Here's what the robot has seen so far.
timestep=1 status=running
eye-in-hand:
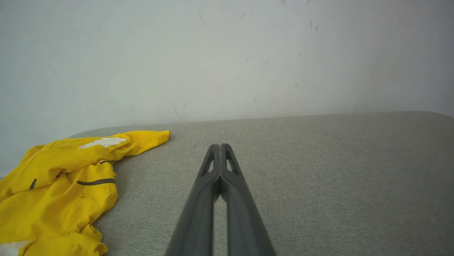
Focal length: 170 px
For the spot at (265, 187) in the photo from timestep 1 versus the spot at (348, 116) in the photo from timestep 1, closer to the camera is the spot at (265, 187) in the photo from timestep 1.
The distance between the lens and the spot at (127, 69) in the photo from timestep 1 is 20.1 in.
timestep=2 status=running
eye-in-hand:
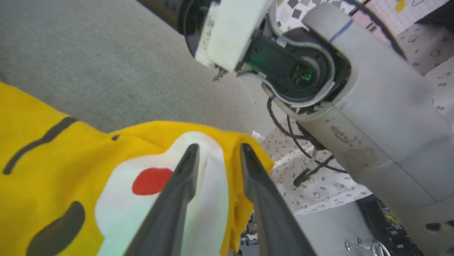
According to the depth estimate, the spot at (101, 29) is 8.2 in from the camera.
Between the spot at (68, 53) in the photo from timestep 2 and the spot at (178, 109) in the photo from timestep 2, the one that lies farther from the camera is the spot at (178, 109) in the photo from timestep 2.
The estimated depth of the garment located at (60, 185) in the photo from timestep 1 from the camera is 9.5 in.
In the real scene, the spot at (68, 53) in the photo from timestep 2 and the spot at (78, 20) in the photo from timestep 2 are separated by 2.4 in, point to point.
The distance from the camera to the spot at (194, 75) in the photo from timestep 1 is 20.7 in.
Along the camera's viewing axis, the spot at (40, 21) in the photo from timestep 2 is 6.4 in out.
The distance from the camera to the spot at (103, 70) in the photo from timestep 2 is 7.1 in.
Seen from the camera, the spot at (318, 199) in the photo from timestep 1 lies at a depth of 9.5 in.
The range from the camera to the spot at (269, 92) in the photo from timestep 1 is 21.9 in.
